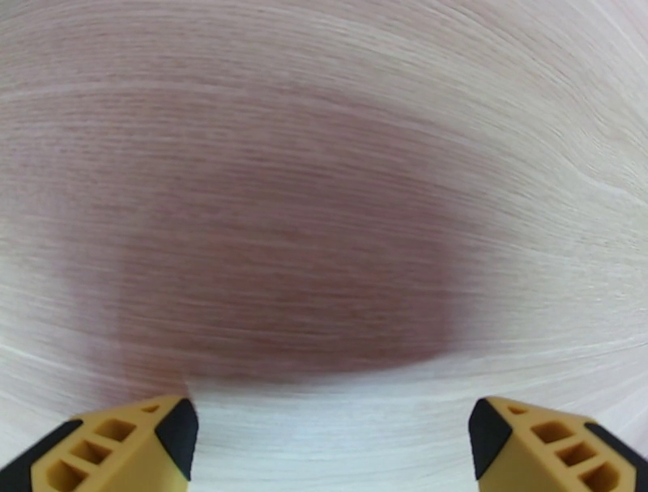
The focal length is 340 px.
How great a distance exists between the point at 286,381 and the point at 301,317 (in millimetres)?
21

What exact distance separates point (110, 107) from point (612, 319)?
239mm

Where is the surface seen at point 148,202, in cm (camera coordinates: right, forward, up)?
(-4.8, 8.0, 1.3)

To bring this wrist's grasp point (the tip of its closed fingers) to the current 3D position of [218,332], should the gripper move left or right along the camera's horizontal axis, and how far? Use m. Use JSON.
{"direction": "left", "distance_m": 0.033}

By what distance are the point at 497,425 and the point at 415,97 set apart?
0.10 meters

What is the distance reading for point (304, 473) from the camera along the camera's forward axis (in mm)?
105

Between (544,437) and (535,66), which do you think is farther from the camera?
(535,66)

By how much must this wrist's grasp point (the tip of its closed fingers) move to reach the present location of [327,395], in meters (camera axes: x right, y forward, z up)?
(-0.003, 0.010, 0.004)

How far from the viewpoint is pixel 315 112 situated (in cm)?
8.5

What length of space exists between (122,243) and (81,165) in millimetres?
27

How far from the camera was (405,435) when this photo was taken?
0.362 ft

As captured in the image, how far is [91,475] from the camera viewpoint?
43 mm

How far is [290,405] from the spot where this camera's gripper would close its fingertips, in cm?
1.6

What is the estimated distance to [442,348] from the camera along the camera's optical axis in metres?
0.11

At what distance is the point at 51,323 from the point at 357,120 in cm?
11.3

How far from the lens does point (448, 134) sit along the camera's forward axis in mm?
94

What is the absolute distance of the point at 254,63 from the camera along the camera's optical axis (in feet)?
0.26

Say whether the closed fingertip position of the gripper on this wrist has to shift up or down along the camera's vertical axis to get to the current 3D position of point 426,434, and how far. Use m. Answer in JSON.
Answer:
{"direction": "down", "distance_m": 0.021}

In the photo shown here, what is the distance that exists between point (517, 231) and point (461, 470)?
0.11 m

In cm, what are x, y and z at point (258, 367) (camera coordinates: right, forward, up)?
(-2.0, 9.4, -3.3)

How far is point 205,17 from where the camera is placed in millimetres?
73

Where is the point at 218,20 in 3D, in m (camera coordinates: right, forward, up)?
(-0.031, 0.074, 0.065)

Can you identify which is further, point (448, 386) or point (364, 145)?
point (448, 386)

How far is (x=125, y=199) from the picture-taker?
0.08 m
